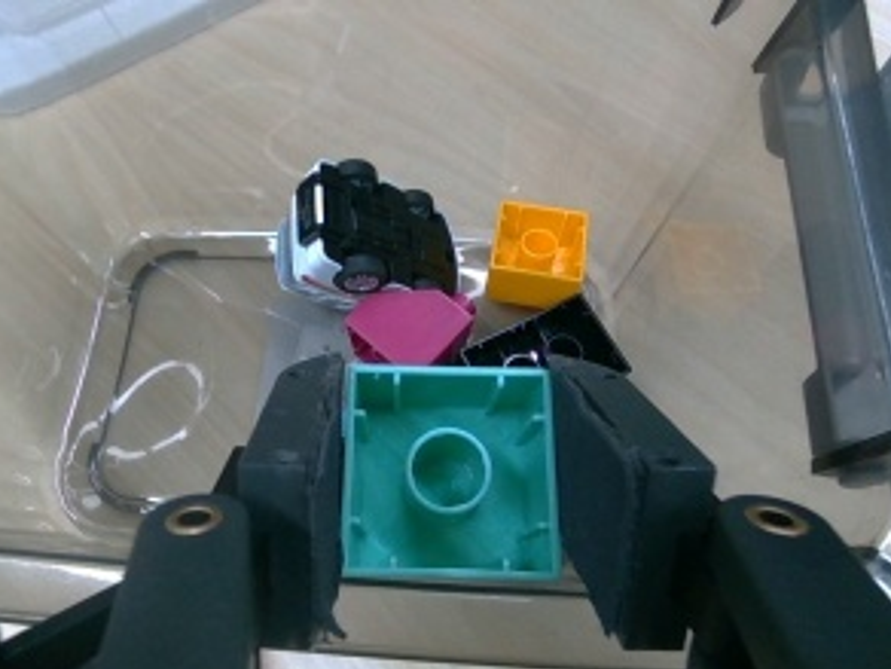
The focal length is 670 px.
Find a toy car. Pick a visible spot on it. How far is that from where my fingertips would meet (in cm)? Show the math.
Where the fingertips would meet: pixel (441, 405), depth ≈ 11.2 cm
Toy car: pixel (364, 239), depth ≈ 21.3 cm
Ahead = object depth − fingertip depth = 21.3 − 11.2 = 10.1 cm
Right of the fingertips ≈ -1.7 cm
Down from the fingertips ≈ -4.7 cm
Total distance = √(ahead² + right² + down²) = √(10.1² + (-1.7)² + (-4.7)²) = 11.3 cm
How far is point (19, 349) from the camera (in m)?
0.260
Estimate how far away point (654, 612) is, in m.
0.074
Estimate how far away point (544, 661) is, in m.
0.086
